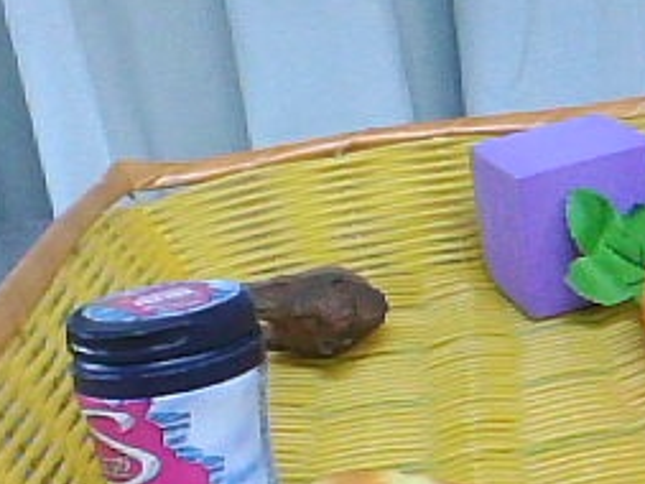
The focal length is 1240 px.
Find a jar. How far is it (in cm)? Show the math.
Location: (169, 355)
Opposite edges: (96, 445), (266, 411)
Size in the image = √((266 − 96)² + (445 − 411)²) = 173 px
Physical size ≈ 4.0 cm
Distance from the camera = focal length × physical size ÷ size in the image = 1240 × 4.0 ÷ 173 = 28.7 cm
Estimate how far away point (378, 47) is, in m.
0.650
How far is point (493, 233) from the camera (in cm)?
48.1
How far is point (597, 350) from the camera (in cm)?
43.3
